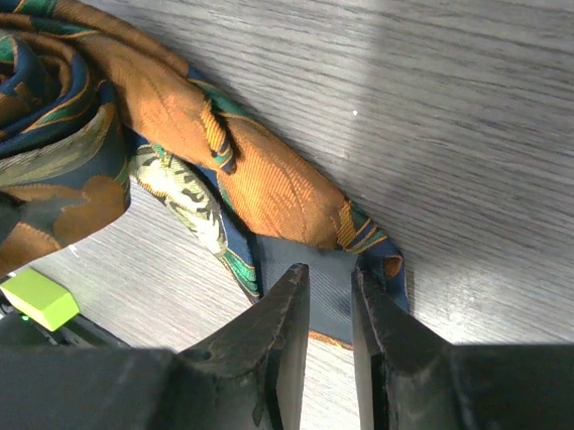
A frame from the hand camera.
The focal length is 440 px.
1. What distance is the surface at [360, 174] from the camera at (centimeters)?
12.4 cm
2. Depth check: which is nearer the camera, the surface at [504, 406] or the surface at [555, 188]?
The surface at [504, 406]
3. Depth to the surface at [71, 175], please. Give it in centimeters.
13.4 cm
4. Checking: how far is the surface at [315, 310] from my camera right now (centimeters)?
16.0 cm
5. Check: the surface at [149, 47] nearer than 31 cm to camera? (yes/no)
Yes
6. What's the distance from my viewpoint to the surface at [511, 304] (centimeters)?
11.8 cm
